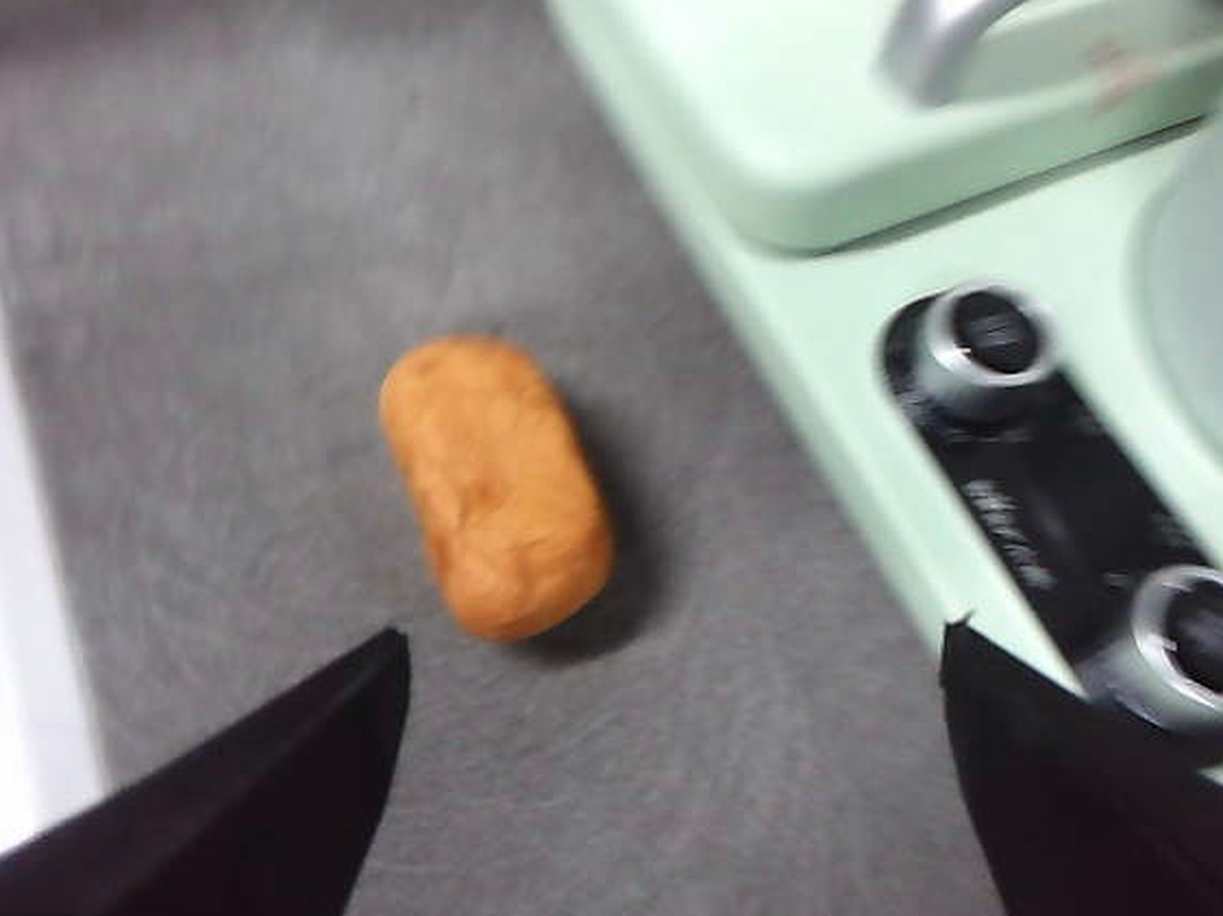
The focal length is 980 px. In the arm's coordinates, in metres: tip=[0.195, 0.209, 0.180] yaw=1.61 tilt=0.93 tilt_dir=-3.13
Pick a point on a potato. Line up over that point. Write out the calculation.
Potato: pixel (479, 436)
Going straight down, the gripper lands at: (646, 856)
Gap right in the picture ≈ -0.049 m
Gap up in the picture ≈ 0.096 m
Picture right, in the arm's axes = (cos(yaw), sin(yaw)) = (cos(1.61), sin(1.61)) = (-0.039, 0.999)
Picture up, in the arm's axes = (-sin(yaw), cos(yaw)) = (-0.999, -0.039)
Move = gap right × picture right + gap up × picture up = -0.049 × (-0.039, 0.999) + 0.096 × (-0.999, -0.039) = (-0.094, -0.053) m
New position = tip + move = (0.195, 0.209) + (-0.094, -0.053) = (0.101, 0.156) m
Distance to move = √((-0.094)² + (-0.053)²) = 0.108 m
Lined up before moving (within 0.02 m)? 0.108 ≥ 0.02, so no
